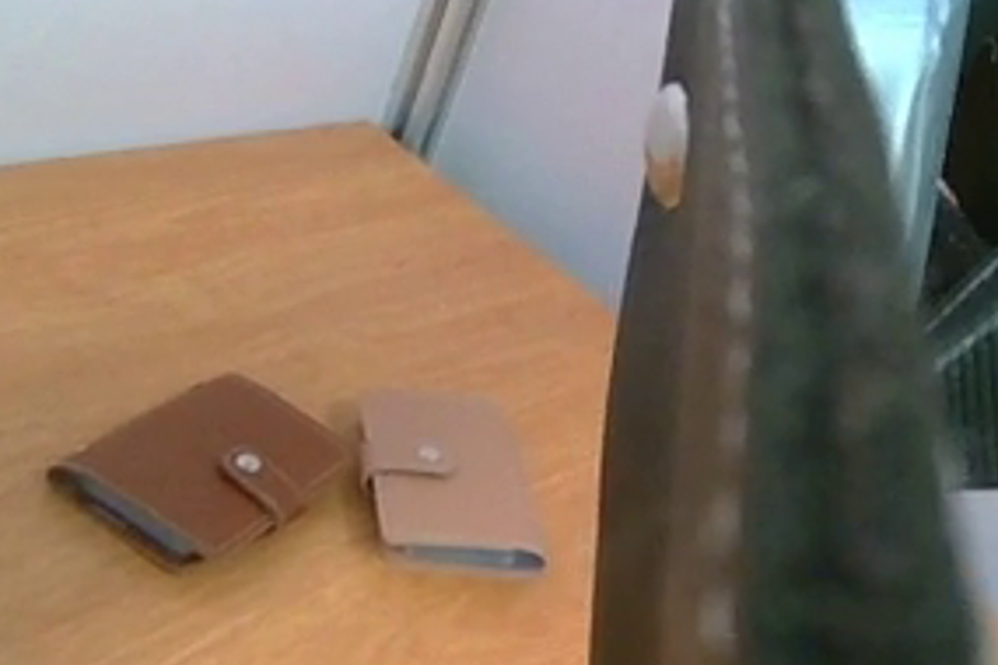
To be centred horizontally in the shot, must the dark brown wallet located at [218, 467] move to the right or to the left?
Right.
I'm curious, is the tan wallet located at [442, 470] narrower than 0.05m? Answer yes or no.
No.
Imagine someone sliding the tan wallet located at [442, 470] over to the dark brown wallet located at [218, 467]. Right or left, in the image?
Left.
